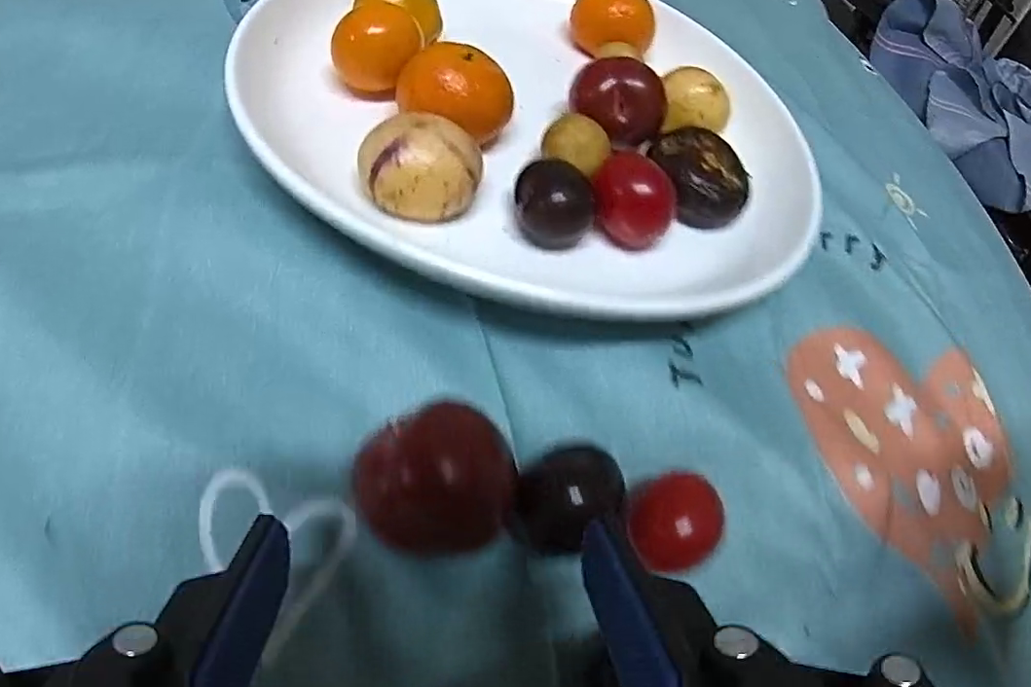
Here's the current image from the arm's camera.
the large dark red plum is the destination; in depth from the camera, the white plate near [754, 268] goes closer
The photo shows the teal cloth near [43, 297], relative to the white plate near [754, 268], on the left.
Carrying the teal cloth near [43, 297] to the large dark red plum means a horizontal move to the right in the frame.
